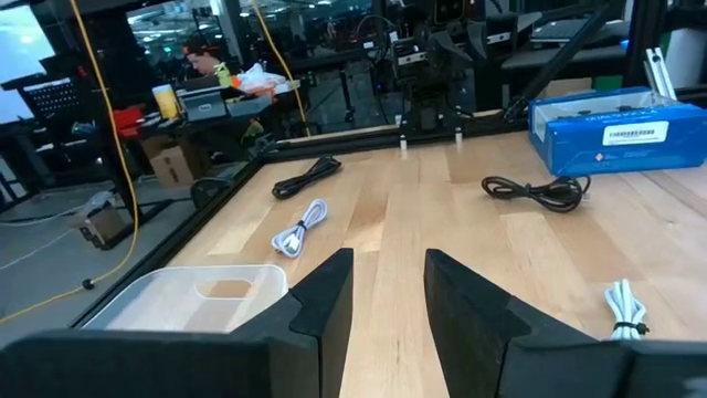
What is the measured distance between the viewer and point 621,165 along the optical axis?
1.527 feet

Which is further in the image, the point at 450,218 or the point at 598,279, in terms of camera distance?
the point at 450,218

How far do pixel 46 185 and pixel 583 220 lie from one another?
484.5 centimetres

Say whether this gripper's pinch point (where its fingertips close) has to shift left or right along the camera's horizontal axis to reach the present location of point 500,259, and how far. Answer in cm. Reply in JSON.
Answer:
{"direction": "right", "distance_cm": 13.6}

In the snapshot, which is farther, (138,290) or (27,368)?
(138,290)

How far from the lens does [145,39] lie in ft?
10.54

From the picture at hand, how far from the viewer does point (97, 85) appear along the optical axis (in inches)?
73.47

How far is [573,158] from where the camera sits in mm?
479

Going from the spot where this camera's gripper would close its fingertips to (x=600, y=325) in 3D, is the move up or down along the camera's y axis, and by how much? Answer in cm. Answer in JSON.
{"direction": "down", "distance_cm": 7.6}

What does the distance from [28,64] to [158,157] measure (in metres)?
1.25

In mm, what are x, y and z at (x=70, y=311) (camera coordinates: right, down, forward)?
(-1633, 627, 2012)

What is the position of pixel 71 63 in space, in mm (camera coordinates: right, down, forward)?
(-1445, -696, 1788)

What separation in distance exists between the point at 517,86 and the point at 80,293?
2588mm

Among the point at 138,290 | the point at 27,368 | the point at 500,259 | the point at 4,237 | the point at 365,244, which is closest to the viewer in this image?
the point at 27,368

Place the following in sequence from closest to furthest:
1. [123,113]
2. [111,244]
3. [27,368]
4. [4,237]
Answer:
[27,368], [123,113], [111,244], [4,237]

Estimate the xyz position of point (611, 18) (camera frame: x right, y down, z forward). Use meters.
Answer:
(0.445, -0.319, 0.616)

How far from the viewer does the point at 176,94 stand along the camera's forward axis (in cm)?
201.8

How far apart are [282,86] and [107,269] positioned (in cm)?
167.4

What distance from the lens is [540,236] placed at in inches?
15.04

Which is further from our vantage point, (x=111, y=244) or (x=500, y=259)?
(x=111, y=244)

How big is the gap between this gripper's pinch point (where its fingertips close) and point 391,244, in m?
0.31

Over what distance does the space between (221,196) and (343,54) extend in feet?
10.16

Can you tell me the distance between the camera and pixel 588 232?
0.37 meters

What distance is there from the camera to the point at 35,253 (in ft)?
9.14

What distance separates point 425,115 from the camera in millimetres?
701

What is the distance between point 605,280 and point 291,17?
3.61 m

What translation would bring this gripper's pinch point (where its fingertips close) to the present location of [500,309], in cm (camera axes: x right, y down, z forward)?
(1.7, 0.1, -4.3)
